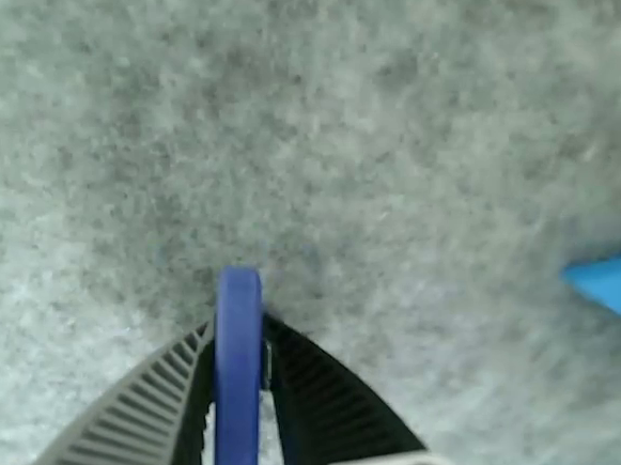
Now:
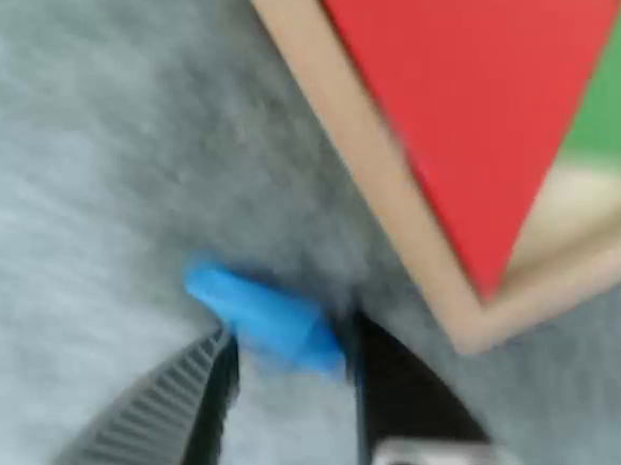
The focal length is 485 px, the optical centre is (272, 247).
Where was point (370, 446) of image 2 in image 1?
on the gripper
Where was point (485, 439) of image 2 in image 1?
on the gripper
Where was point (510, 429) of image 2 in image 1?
out of view
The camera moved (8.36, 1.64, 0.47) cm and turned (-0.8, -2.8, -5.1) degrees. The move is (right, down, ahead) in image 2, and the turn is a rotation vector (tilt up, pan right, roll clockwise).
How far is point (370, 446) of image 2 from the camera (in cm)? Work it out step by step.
In image 1: it moves with the camera, so can't triangulate
Estimated depth ≈ 7.9 cm
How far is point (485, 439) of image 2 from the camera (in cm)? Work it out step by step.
In image 1: it moves with the camera, so can't triangulate
Estimated depth ≈ 8.1 cm
